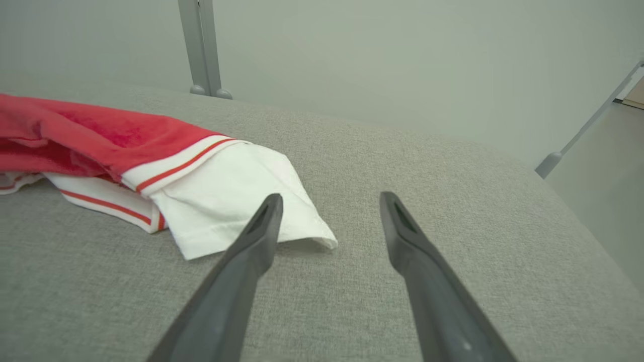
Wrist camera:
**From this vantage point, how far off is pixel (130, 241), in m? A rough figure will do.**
0.16 m.

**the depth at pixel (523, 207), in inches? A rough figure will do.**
11 in.

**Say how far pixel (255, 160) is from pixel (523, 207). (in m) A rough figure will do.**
0.29 m.

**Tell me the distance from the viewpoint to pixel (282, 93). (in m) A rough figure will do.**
0.63 m.

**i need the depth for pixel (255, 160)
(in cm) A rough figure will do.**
19 cm.

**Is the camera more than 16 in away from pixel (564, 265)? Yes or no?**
No.

